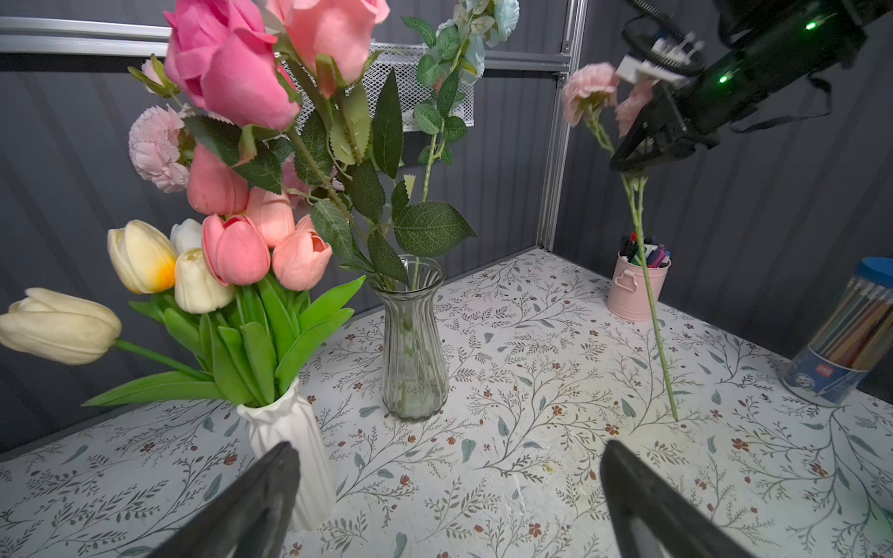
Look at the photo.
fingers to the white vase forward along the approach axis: 13.4 cm
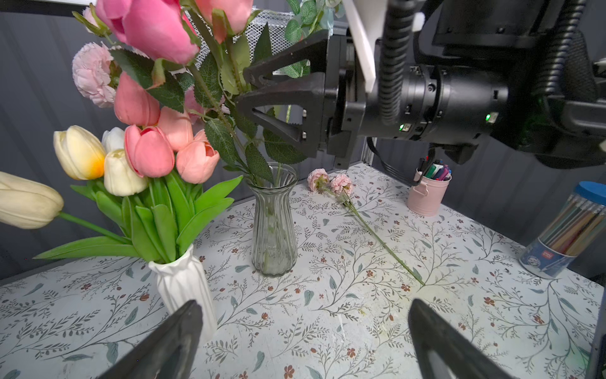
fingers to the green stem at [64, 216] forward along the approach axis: 9.3 cm
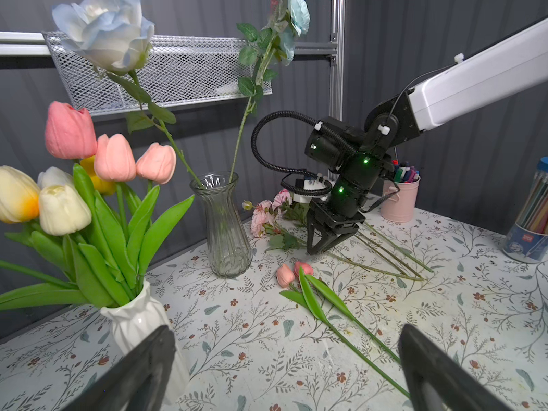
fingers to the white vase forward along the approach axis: 11.9 cm
